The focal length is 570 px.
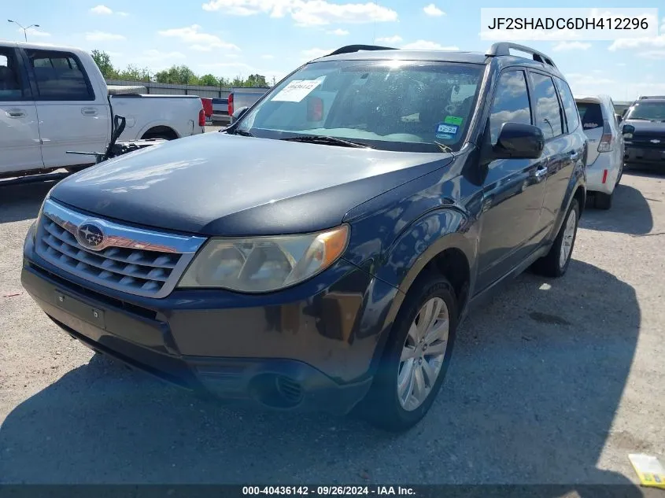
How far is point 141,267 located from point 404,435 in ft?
4.93

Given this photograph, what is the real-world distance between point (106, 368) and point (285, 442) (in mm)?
1231

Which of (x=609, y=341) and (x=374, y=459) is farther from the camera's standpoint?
(x=609, y=341)

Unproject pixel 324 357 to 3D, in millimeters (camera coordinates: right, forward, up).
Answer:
(-30, 2154, -408)

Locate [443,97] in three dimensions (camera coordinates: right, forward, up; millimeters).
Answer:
(643, 3320, 875)

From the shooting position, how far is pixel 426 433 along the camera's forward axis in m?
2.85

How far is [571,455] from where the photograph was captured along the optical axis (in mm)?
2750

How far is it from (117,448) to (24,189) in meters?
7.11

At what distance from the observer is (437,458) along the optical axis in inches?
105

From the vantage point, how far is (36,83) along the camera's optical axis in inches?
280

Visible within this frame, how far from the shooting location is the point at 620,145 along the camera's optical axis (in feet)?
29.7

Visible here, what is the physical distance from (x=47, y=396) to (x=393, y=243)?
2022mm

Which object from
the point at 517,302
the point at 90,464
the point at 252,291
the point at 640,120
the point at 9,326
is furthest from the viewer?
the point at 640,120

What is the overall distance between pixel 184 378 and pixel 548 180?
9.97 ft

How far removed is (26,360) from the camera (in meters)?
3.34

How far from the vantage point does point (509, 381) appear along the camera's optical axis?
3414 mm

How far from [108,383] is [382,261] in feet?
5.90

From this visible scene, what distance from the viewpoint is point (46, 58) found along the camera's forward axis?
23.6 feet

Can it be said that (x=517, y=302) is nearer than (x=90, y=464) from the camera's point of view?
No

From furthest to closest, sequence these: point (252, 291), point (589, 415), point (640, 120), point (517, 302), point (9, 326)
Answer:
1. point (640, 120)
2. point (517, 302)
3. point (9, 326)
4. point (589, 415)
5. point (252, 291)

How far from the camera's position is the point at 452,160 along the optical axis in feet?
9.55

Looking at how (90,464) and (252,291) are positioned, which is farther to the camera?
(90,464)

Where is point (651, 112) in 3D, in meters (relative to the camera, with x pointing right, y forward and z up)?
(7.56, 13.59, 3.25)
